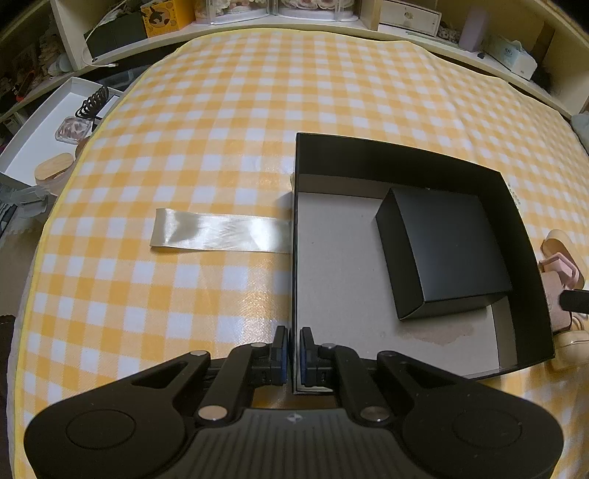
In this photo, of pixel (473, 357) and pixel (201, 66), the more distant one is pixel (201, 66).
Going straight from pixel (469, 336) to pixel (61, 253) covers 0.374 metres.
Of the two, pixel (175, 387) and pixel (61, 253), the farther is pixel (61, 253).
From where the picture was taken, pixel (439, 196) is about 0.202 metres away.
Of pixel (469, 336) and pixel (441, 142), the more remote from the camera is pixel (441, 142).
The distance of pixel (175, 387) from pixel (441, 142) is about 0.364 metres.
